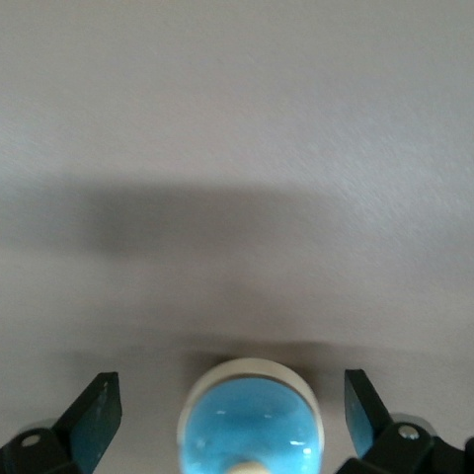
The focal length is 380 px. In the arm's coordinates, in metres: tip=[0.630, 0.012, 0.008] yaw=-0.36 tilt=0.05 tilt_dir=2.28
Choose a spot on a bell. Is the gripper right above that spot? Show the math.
Bell: at (246, 419)
Going straight down, the gripper lands at: (231, 377)
Gap right in the image ≈ 0.007 m
Gap up in the image ≈ -0.006 m
Image right, in the arm's axes = (cos(yaw), sin(yaw)) = (cos(-0.36), sin(-0.36)) = (0.936, -0.352)
Image up, in the arm's axes = (-sin(yaw), cos(yaw)) = (0.352, 0.936)
Move = gap right × image right + gap up × image up = 0.007 × (0.936, -0.352) + (-0.006) × (0.352, 0.936) = (0.004, -0.008) m
New position = tip + move = (0.630, 0.012) + (0.004, -0.008) = (0.634, 0.004) m
Length of the move = √(0.004² + (-0.008)²) = 0.009 m
Lined up (within 0.02 m)? 0.009 < 0.02, so yes
